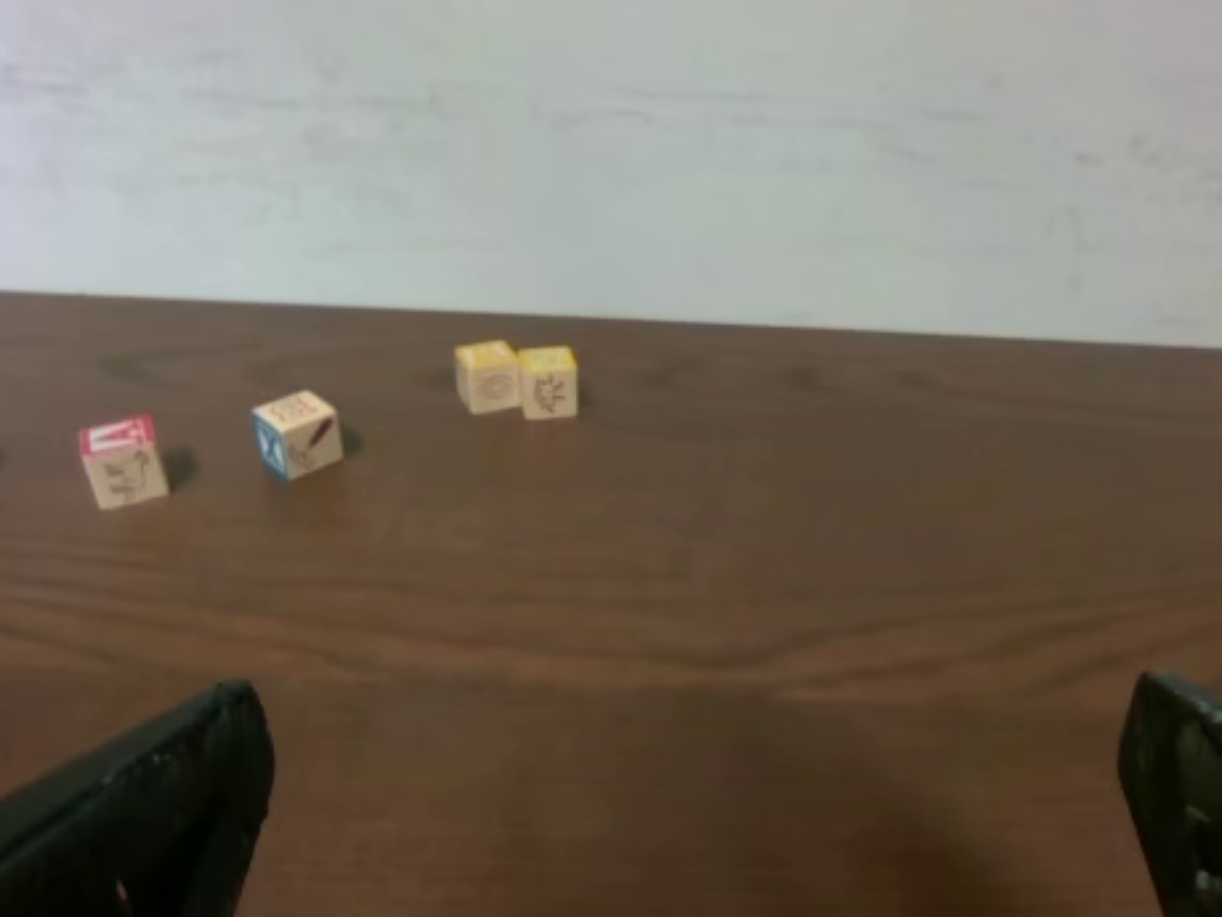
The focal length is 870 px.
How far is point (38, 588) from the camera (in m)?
0.346
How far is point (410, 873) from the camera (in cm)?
25.3
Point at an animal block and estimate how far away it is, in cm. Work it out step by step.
Position in the image: (298, 434)
Edge pixels: (286, 396), (311, 472)
Size in pixels = sqrt((311 - 286)^2 + (472 - 396)^2) = 80 px
Physical size ≈ 3.9 cm
Depth = focal length * physical size / size in pixels = 870 * 3.9 / 80 = 42.4 cm
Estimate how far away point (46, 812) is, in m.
0.065
